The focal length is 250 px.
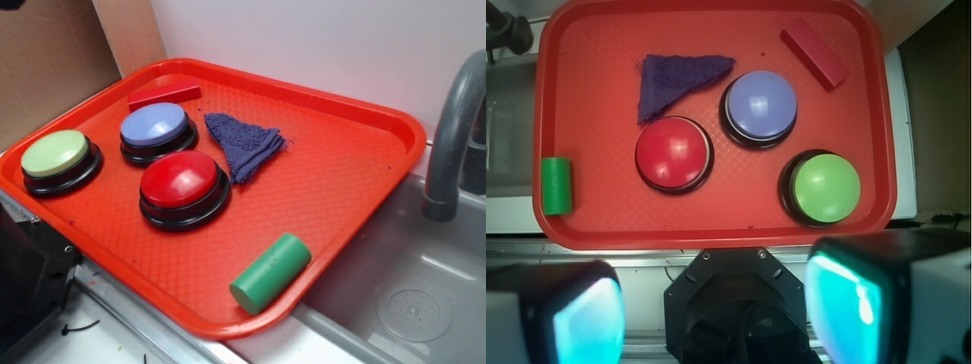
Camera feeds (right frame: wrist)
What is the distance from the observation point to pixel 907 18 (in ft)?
0.785

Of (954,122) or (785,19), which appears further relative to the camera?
(785,19)

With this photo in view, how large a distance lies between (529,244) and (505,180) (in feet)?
0.267

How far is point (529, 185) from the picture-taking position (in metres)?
0.276

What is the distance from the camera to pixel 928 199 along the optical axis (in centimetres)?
28.2

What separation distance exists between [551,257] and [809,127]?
1.088 ft

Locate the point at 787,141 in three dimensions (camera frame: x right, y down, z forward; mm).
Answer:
(81, -51, 286)

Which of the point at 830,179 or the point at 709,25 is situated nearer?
the point at 830,179

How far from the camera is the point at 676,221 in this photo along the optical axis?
279 mm

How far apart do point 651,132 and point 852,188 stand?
0.211 m

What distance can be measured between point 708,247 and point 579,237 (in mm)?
140

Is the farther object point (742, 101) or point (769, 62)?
point (769, 62)

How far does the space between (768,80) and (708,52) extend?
8.7 centimetres

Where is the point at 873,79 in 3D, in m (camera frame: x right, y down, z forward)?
(0.187, -0.128, 0.287)

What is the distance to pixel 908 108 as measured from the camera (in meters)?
0.302

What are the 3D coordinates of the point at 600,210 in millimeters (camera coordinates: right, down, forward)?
(-130, 27, 276)

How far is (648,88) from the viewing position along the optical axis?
27.4cm

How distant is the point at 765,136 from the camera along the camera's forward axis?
10.01 inches

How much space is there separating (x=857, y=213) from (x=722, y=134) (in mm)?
179

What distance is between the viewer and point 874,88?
11.24 inches

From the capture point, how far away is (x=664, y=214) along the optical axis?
0.278m
